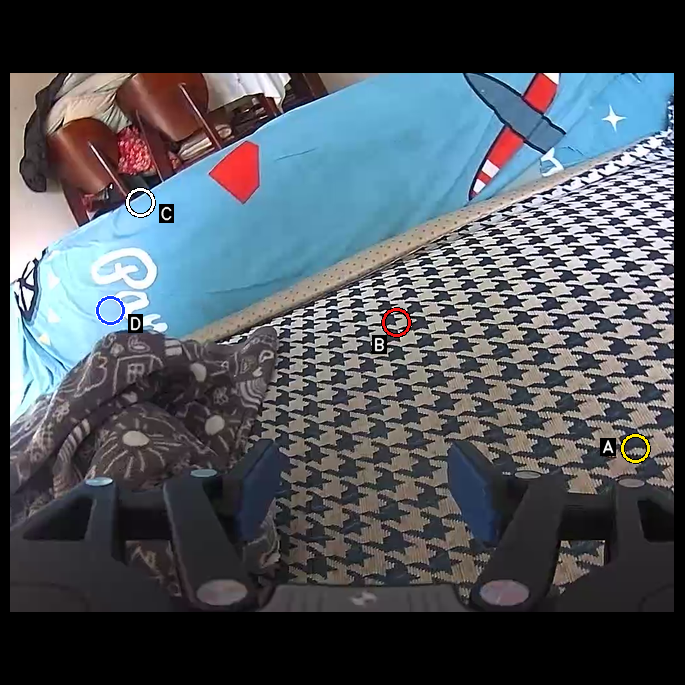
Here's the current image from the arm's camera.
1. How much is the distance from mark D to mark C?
approximately 0.135 m
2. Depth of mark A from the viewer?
approximately 0.225 m
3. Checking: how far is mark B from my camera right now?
approximately 0.405 m
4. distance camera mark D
approximately 0.536 m
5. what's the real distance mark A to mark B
approximately 0.228 m
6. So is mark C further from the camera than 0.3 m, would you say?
yes
